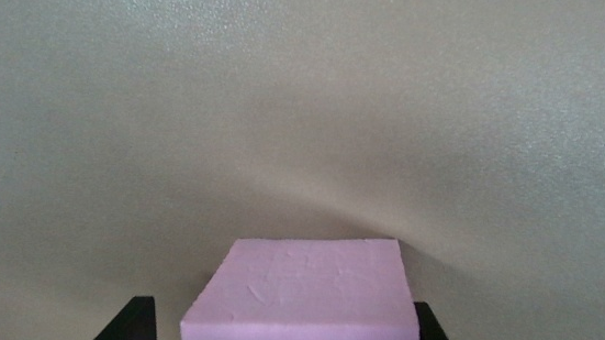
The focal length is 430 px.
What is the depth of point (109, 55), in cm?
16.1
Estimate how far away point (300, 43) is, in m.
0.153
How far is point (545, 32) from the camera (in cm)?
14.5
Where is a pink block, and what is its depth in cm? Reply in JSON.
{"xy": [300, 329], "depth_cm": 10.8}
